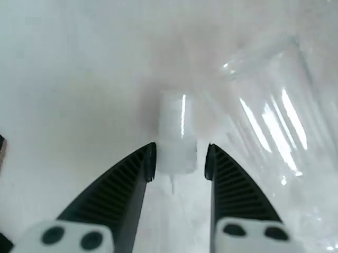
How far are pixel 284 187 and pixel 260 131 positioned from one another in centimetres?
4.1

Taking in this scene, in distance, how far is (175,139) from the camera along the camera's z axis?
0.444ft

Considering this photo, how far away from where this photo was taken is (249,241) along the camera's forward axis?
71mm

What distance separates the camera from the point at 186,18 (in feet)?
0.386

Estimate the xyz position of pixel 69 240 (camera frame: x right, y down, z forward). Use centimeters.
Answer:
(-2.9, 3.3, 7.0)

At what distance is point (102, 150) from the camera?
14.1cm

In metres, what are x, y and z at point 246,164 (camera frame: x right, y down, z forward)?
(0.047, 0.023, 0.143)

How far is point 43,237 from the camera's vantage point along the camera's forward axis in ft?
0.237

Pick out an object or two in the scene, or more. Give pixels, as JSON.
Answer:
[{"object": "clear bottle", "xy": [269, 121]}]

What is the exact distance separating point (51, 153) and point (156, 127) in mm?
63

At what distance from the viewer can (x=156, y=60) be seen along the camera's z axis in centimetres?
12.4

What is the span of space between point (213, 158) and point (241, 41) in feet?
0.201

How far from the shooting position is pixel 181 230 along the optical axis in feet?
0.518

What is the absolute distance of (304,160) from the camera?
0.141 metres
